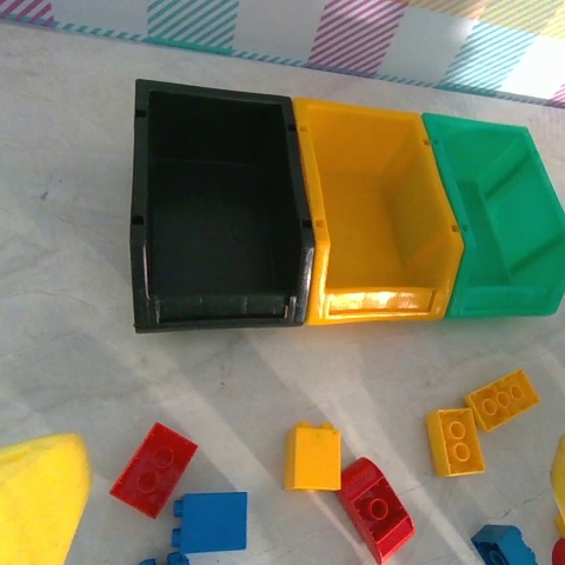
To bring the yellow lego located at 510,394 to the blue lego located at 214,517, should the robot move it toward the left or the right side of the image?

Left

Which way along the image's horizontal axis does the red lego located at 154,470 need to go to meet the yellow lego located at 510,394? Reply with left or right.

Right

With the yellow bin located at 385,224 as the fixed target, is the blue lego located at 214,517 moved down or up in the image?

Up

